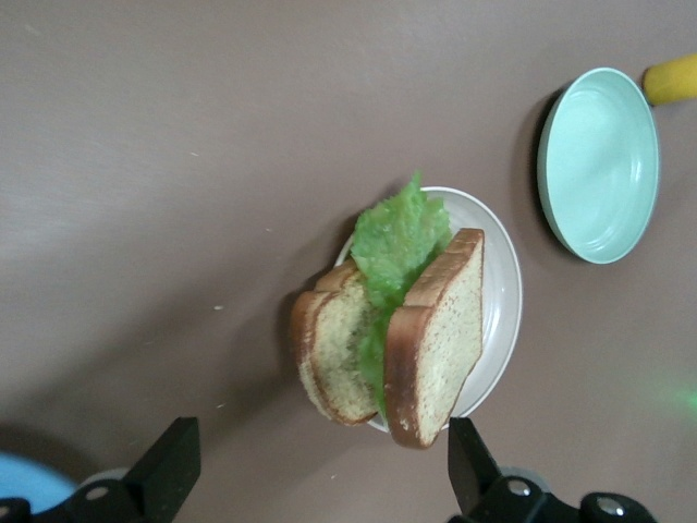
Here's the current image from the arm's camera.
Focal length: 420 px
* **the green lettuce leaf at (400, 234) distance along gripper axis:** 121 mm
* **lateral correction for the mint green plate at (599, 157):** 274 mm to the right
* **remaining stroke from the fingertips to the bread slice at (433, 332):** 72 mm
* **planar end effector move to the green lettuce leaf at (400, 234):** 42 mm to the right and 73 mm up
* **wrist cam up-down from the tool axis to the bread slice at (433, 332):** 19 mm up
* **the bread slice at (433, 332) offset left or right of the jaws:** 55 mm to the right
